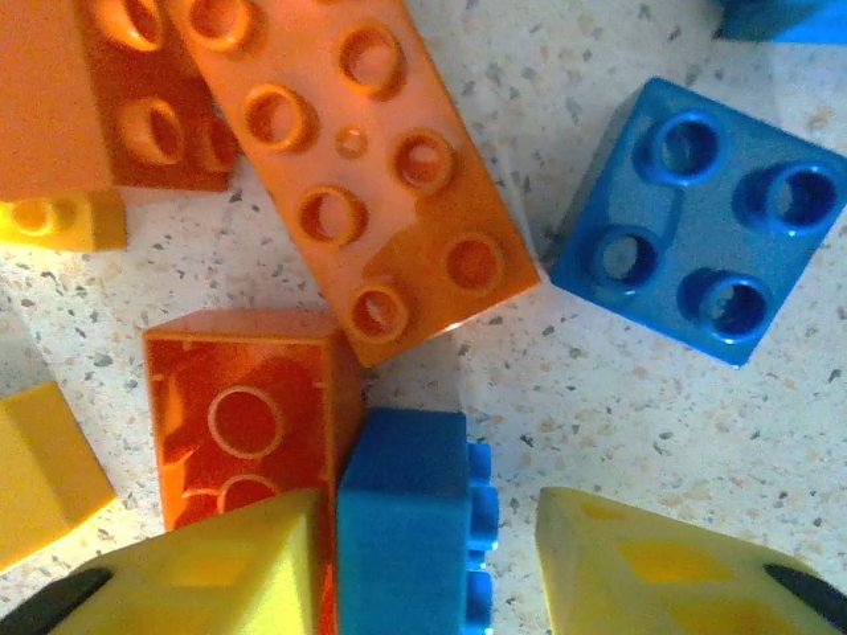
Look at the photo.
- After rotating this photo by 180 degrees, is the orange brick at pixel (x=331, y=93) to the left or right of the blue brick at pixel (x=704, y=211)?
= right
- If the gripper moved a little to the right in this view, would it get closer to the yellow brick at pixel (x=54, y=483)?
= no
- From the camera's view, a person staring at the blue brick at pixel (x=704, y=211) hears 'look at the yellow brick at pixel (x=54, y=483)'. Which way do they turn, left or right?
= left
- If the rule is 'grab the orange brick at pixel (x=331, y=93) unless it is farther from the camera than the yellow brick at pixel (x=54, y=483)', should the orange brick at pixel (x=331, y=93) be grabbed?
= yes
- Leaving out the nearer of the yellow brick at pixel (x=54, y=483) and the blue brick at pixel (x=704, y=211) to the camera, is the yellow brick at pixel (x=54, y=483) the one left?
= yes
